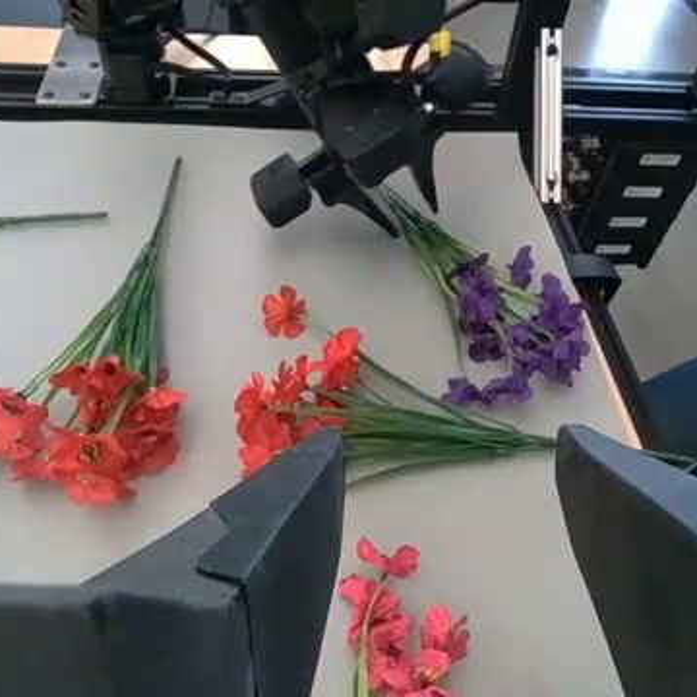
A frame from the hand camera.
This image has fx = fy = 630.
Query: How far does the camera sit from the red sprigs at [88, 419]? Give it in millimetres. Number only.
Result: 349
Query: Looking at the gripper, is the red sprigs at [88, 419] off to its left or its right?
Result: left
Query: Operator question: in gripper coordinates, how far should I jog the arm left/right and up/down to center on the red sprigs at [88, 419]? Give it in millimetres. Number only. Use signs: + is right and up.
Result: (-182, -97)
